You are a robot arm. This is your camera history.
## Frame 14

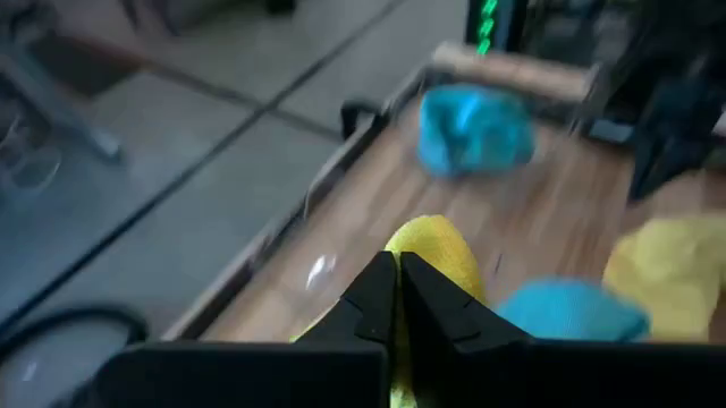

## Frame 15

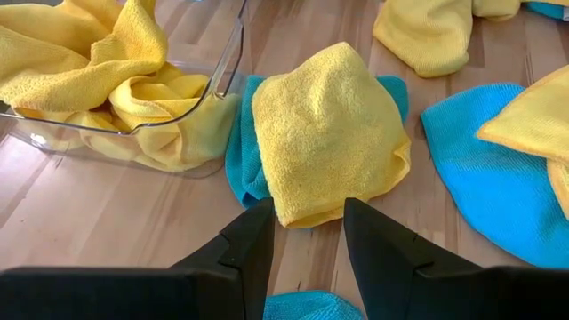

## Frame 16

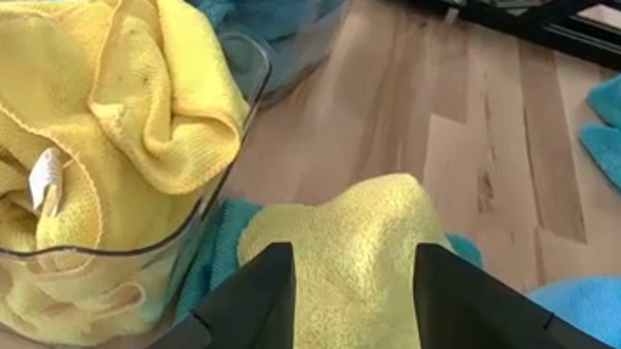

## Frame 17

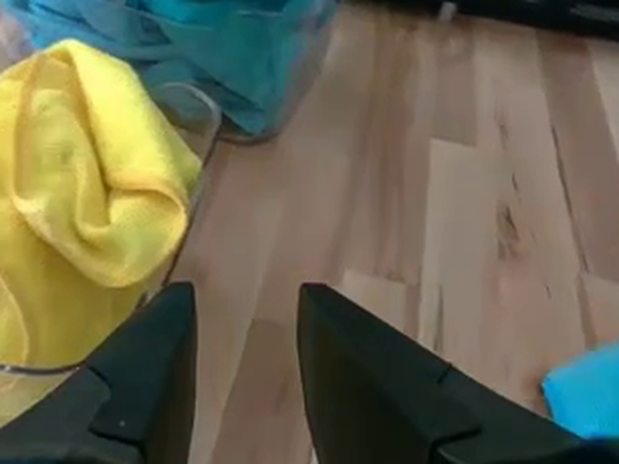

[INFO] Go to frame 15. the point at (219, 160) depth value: 0.3m
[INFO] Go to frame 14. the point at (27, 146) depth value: 2.3m
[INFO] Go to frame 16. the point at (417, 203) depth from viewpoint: 0.3m
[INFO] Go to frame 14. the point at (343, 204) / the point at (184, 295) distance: 1.2m
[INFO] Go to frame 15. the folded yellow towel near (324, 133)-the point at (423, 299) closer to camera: The point at (423, 299)
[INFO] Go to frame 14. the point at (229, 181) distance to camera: 1.9m
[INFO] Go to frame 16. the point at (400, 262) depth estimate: 0.3m
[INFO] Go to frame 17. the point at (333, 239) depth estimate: 0.4m
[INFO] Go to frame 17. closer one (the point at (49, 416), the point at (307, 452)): The point at (49, 416)
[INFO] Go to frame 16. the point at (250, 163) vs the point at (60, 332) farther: The point at (250, 163)
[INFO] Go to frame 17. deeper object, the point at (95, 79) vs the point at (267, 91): The point at (267, 91)
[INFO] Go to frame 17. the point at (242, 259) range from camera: 0.4m
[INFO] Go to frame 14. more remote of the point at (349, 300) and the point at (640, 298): The point at (640, 298)
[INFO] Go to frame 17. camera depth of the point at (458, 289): 0.4m
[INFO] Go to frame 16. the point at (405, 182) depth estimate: 0.3m
